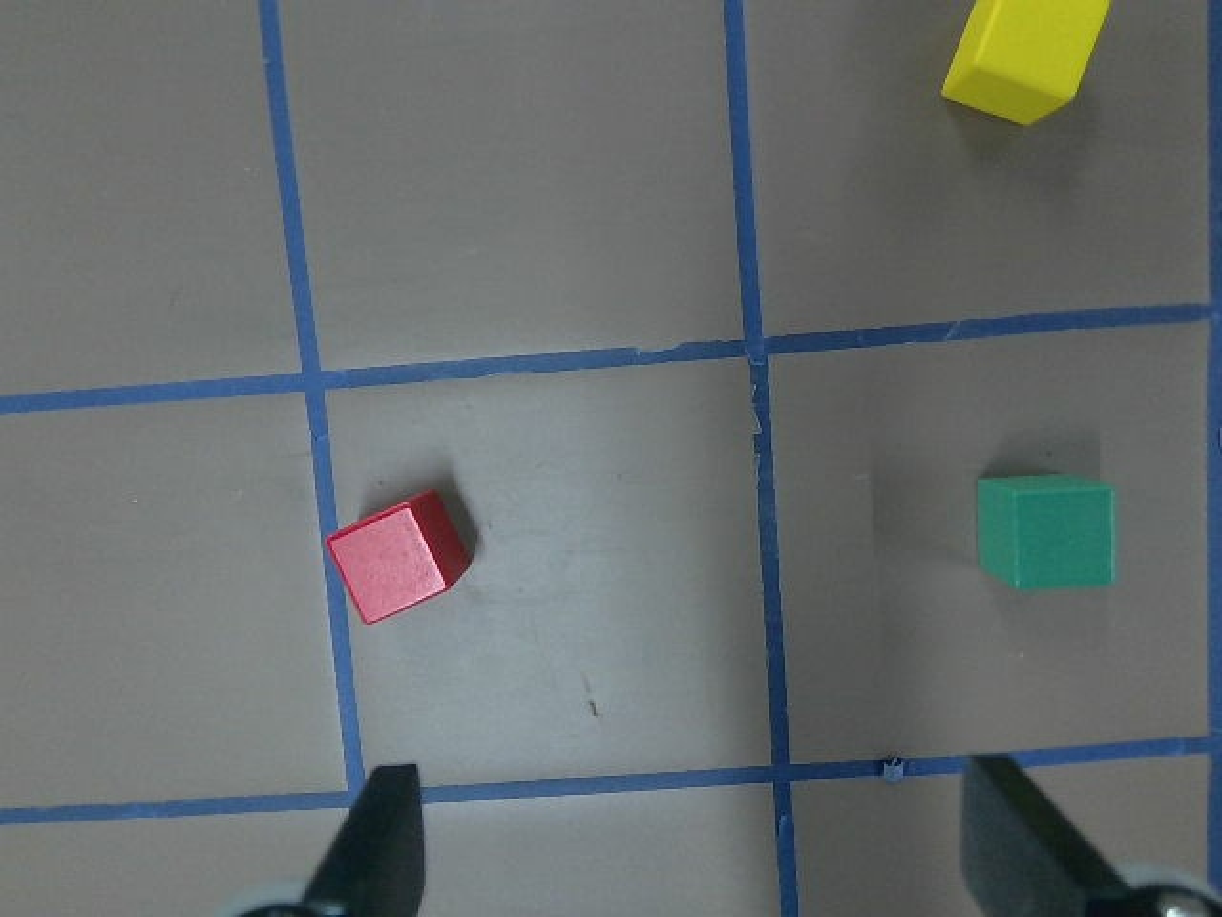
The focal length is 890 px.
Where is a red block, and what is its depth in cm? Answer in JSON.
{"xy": [398, 554], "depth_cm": 44.0}
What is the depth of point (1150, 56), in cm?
44.9
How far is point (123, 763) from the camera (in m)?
0.508
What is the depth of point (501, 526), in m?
0.487
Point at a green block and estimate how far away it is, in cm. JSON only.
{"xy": [1045, 533], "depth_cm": 42.7}
